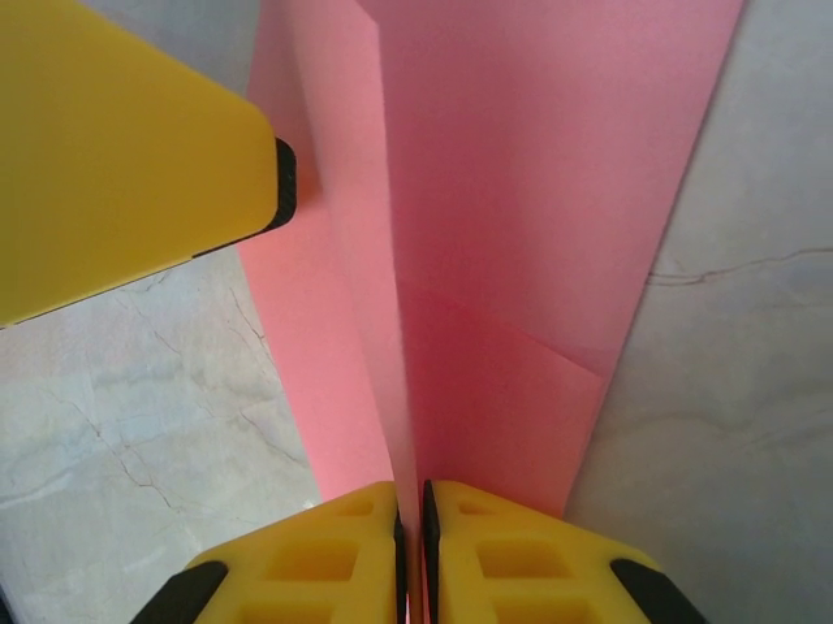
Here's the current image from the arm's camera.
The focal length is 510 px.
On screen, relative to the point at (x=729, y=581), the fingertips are higher.
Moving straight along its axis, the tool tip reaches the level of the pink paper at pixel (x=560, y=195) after 0.006 m.
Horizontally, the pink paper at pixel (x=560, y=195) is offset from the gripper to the right.
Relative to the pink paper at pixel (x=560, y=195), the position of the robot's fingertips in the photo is lower.
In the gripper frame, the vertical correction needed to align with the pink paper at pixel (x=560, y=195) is 0.055 m up.
